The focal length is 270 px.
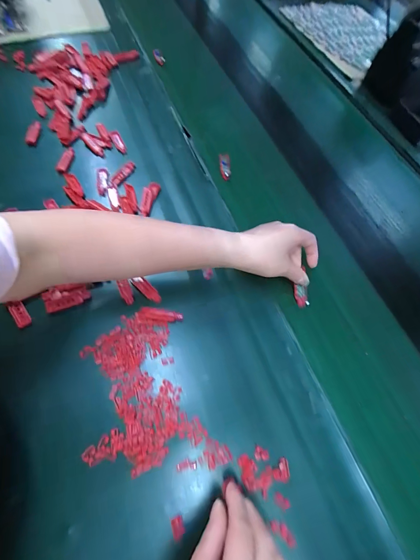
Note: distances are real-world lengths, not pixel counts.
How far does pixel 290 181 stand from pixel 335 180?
6.43 inches

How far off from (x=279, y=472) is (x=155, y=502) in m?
0.134

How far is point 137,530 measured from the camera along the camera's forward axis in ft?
0.904

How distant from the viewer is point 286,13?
31.26 inches

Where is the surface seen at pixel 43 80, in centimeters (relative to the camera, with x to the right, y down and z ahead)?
(-34.3, -41.4, 56.5)

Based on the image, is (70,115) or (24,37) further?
(24,37)

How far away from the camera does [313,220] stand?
1.045 meters

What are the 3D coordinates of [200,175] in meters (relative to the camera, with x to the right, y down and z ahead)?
(-0.016, -0.182, 0.478)

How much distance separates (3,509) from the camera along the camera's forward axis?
0.260 meters

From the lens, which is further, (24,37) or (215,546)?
(24,37)

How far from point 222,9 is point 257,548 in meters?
2.077

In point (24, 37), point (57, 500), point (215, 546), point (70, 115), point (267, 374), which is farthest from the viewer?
point (24, 37)

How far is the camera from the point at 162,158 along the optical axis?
18.76 inches

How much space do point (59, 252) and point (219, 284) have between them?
21.4cm

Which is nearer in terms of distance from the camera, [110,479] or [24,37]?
[110,479]

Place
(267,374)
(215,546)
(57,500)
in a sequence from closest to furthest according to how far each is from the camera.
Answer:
(215,546) < (57,500) < (267,374)

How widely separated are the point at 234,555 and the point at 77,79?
77.6cm

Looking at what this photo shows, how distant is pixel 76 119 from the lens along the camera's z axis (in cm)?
50.8

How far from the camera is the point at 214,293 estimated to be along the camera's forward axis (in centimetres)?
40.6

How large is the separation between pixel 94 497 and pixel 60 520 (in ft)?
0.107

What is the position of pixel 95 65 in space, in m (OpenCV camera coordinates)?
(-0.246, -0.462, 0.590)

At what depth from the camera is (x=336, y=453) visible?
30.0cm

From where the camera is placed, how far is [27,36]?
64.1cm
